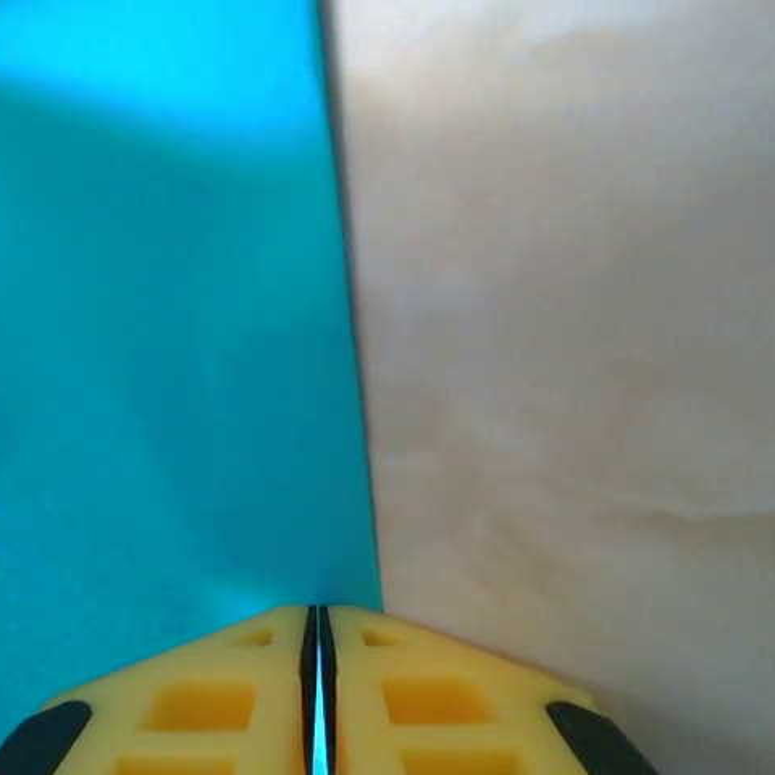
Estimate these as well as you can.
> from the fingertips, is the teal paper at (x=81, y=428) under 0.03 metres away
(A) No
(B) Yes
A
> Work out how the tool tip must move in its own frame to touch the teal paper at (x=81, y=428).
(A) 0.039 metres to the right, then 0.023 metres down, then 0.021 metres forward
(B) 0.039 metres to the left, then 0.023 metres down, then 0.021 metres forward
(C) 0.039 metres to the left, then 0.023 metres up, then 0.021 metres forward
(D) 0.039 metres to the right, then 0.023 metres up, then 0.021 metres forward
C
